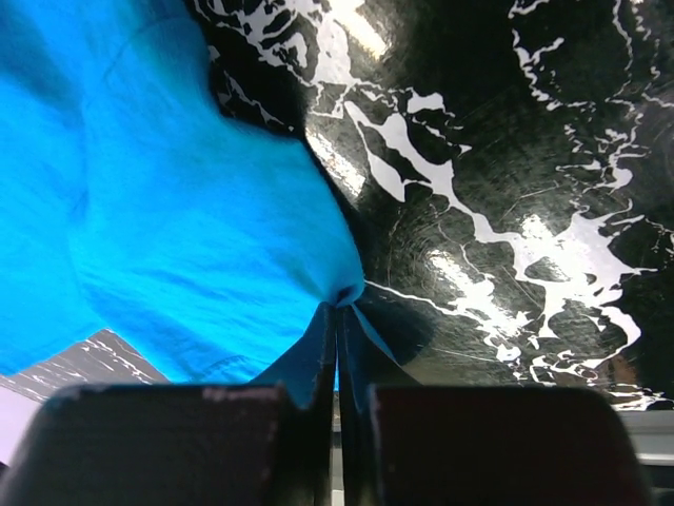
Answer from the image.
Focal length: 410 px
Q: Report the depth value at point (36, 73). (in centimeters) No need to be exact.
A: Roughly 10 cm.
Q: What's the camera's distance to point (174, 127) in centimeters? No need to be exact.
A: About 9 cm from the camera.
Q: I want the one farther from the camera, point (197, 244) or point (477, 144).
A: The farther one is point (197, 244).
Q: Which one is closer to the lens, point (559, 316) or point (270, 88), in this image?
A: Point (270, 88) is in front.
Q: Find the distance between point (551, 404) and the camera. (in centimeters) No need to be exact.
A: 3 cm.
